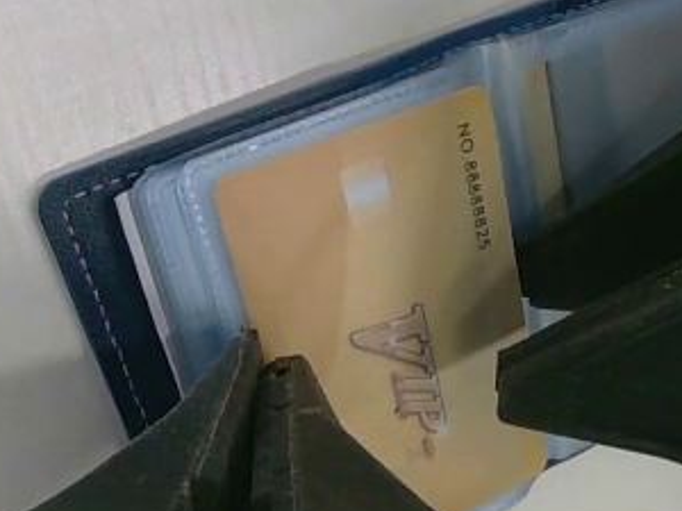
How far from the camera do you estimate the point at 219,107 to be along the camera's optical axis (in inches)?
5.82

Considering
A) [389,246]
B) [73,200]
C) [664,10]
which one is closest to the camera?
[73,200]

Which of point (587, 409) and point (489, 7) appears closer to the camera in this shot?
point (587, 409)

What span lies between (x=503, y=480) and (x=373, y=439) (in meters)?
0.036

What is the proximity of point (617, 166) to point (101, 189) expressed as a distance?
0.340ft

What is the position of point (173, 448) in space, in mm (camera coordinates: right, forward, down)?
(-19, 98, 21)

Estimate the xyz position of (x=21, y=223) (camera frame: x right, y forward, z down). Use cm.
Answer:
(-5.0, 13.7, -0.5)

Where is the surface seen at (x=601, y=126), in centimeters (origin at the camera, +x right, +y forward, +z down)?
(5.1, 17.9, -2.6)

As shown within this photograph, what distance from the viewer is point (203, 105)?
146 millimetres

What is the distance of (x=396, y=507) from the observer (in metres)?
0.083

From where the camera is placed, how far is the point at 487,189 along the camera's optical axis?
165 millimetres

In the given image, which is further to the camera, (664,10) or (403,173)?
(664,10)

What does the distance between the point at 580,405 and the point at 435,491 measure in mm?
42

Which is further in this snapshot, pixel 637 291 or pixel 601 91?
pixel 601 91

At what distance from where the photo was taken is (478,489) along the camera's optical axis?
0.599ft

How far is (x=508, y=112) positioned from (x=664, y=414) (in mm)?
60

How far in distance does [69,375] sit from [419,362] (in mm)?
64

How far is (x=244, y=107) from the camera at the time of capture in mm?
150

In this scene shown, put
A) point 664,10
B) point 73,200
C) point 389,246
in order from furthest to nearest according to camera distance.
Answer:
point 664,10 > point 389,246 > point 73,200

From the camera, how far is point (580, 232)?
171mm

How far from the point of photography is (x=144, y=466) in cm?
9.3

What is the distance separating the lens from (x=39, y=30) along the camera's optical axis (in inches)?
5.16

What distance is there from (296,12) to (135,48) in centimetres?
2.9
